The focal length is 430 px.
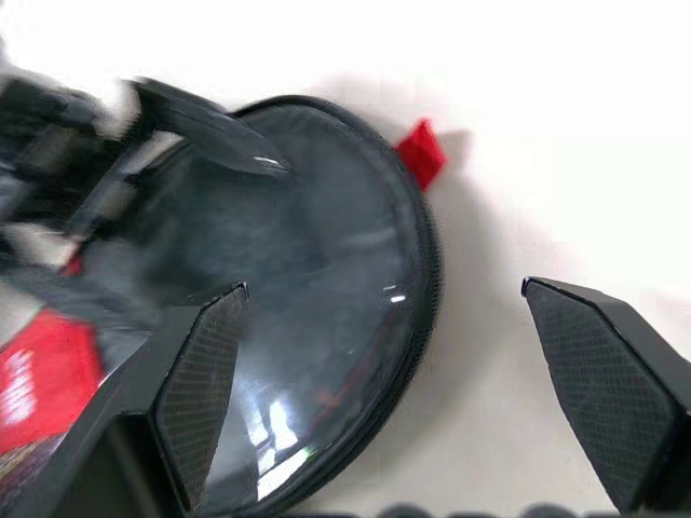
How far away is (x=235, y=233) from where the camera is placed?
0.585ft

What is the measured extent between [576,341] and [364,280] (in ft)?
0.248

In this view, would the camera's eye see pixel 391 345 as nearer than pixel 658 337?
No

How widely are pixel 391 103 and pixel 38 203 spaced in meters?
0.155

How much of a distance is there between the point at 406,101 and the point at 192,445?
177mm

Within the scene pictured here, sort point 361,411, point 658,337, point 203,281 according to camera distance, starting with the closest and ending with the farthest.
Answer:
point 658,337, point 361,411, point 203,281

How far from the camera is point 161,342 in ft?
0.232

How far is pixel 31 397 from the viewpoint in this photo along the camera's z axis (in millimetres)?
193

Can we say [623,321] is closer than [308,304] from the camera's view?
Yes

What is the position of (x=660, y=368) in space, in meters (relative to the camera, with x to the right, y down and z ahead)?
(0.048, 0.017, 0.063)

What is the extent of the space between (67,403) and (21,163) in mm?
102

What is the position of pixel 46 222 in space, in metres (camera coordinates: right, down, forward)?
(-0.115, -0.014, 0.166)

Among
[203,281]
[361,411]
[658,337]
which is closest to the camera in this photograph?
[658,337]

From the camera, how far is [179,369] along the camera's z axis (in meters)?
0.065

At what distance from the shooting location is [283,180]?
0.580 feet

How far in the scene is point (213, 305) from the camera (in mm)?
81

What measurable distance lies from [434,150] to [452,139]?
0.090 ft

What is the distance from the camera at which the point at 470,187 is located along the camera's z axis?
0.175 meters

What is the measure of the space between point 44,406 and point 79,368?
0.022 metres

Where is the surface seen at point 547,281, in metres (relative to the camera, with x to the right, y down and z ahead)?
(0.048, 0.005, 0.098)

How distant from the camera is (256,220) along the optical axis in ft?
0.578

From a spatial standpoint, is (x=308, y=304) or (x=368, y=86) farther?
(x=368, y=86)

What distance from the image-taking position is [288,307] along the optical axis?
0.510 feet
